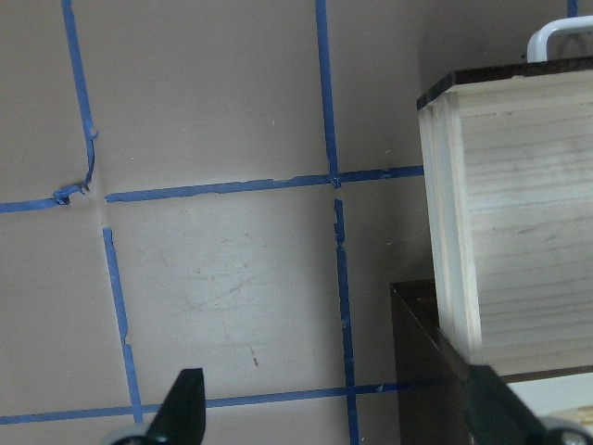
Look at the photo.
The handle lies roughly 29.3 cm from the fingertips.
